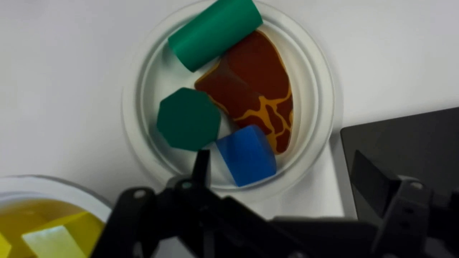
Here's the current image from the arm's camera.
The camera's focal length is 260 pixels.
- the upright green block seen at (189, 118) real width (centimeters): 4.0
- the upright green block seen at (189, 118) depth (from camera) (centimeters): 16.4
- the green cylinder seen at (214, 34) vs the white plate seen at (322, 104) nearer: green cylinder
- the brown toy steak seen at (258, 71) breadth (centimeters): 6.8
